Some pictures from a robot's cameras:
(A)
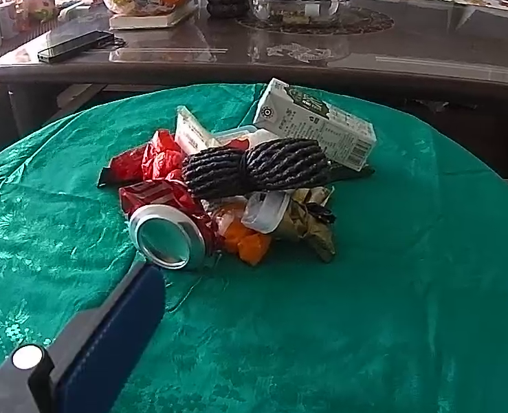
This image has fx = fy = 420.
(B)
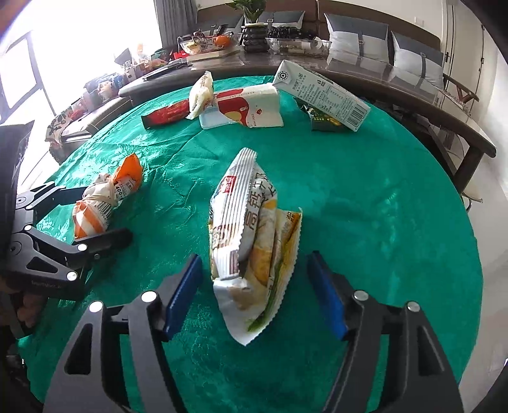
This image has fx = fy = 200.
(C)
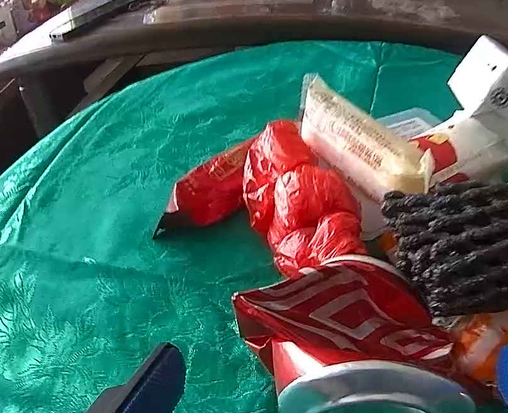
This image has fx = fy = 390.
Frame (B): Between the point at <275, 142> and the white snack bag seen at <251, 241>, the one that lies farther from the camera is the point at <275, 142>.
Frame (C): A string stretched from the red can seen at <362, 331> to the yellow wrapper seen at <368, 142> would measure 9.1 cm.
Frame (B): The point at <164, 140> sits 22.8 cm from the camera.
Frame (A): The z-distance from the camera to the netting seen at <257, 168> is 32.2 cm.
